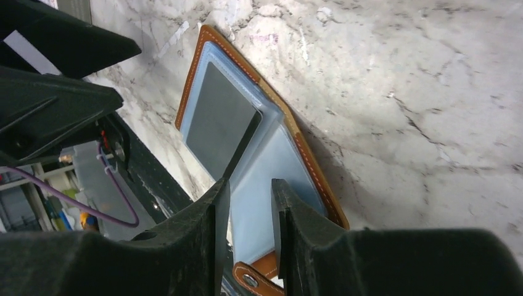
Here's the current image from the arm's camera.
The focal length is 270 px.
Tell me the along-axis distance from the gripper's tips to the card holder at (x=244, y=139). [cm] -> 3.5 cm
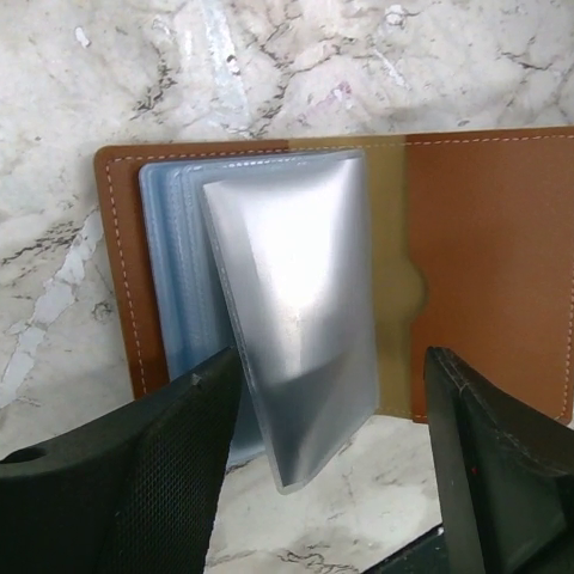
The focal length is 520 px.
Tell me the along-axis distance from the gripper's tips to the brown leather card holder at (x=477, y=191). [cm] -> 4.7 cm
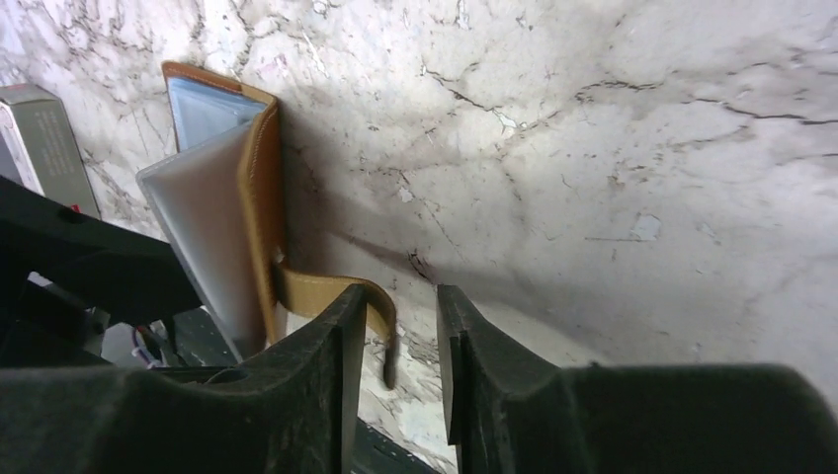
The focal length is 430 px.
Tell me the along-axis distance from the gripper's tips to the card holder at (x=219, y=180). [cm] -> 3.6 cm
